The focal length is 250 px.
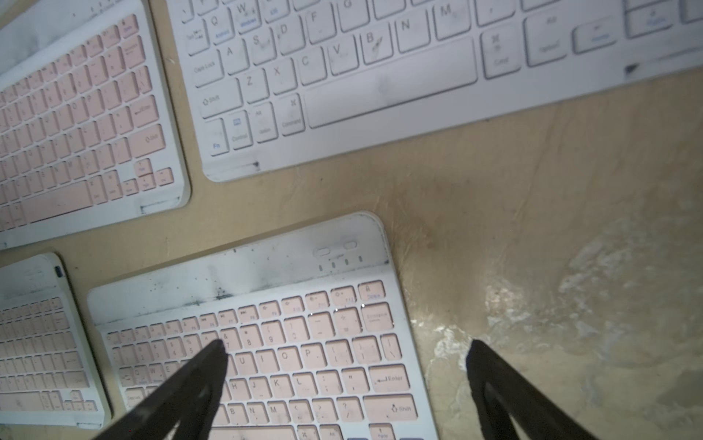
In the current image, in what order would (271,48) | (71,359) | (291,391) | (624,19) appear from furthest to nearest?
(71,359) > (291,391) > (271,48) > (624,19)

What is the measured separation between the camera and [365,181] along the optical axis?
13.6 centimetres

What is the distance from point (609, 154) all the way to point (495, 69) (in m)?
0.059

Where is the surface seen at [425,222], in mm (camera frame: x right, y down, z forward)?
(41, 2, 130)

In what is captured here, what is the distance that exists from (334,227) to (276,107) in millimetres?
71

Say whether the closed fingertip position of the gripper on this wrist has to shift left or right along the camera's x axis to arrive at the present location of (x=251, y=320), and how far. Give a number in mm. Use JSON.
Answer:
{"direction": "left", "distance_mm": 65}

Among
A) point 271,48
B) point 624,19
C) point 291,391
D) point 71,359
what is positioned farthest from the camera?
point 71,359

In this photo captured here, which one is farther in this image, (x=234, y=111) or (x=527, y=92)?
(x=234, y=111)

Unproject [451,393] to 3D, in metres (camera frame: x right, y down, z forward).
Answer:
(0.058, 0.091, 0.137)

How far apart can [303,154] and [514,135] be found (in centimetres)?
10.5

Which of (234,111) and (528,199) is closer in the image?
(528,199)

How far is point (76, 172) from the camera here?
0.189 metres

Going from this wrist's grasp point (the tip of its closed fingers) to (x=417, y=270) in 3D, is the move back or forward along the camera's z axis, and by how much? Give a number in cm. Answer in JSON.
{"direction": "forward", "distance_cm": 4.0}

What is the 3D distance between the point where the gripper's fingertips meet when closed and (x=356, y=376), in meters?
0.067

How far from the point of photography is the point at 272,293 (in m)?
0.159

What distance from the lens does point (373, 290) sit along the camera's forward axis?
0.460 ft

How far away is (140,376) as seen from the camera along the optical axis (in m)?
0.200

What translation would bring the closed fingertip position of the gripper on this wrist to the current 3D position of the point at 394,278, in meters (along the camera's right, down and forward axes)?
(0.025, -0.020, 0.041)

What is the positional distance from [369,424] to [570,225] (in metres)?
0.150

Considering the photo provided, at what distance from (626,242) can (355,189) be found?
125mm

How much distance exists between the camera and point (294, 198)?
149 mm

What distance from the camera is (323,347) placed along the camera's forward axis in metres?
0.154

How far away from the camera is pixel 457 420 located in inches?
5.42

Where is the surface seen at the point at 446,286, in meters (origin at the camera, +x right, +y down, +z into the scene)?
(0.053, 0.034, 0.132)

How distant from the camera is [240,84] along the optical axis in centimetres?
14.4

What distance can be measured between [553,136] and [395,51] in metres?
0.081

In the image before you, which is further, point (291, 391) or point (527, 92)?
point (291, 391)
